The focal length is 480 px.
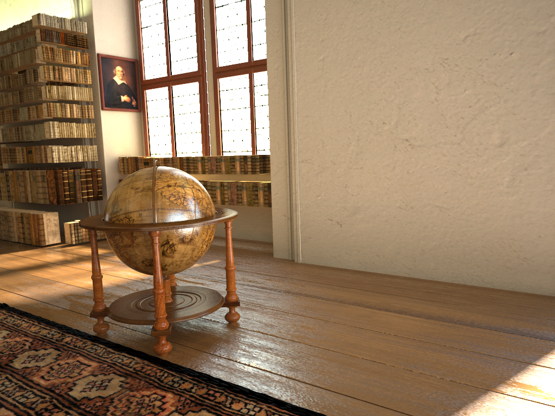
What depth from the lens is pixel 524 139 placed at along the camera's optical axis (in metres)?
4.63

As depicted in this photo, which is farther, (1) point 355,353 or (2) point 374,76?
(2) point 374,76

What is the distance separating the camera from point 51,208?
32.9 ft

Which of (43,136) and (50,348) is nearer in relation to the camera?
(50,348)

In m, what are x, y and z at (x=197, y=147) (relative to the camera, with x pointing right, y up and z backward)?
(-1.45, 1.27, -8.65)

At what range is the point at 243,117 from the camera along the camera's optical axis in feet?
26.0

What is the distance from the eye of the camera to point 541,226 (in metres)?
4.65

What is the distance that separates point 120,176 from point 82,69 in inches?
78.9

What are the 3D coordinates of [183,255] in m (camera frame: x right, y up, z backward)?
(-0.73, -0.29, -3.74)

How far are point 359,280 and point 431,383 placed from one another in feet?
8.04

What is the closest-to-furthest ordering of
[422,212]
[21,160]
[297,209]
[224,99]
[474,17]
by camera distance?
[474,17]
[422,212]
[297,209]
[224,99]
[21,160]

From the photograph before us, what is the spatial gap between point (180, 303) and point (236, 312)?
0.50m

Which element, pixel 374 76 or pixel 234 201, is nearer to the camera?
pixel 374 76

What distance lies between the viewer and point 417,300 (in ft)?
15.3

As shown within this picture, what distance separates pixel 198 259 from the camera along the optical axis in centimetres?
393

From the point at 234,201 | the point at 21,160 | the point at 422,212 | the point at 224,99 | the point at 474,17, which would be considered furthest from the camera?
the point at 21,160

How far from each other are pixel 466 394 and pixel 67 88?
7849mm

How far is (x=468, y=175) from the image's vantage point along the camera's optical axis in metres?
4.99

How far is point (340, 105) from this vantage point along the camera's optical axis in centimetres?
576

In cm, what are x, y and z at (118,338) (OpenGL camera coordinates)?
(-130, -99, -395)

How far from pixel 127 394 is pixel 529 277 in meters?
3.91

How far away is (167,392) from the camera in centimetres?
297

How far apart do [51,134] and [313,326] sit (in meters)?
6.14
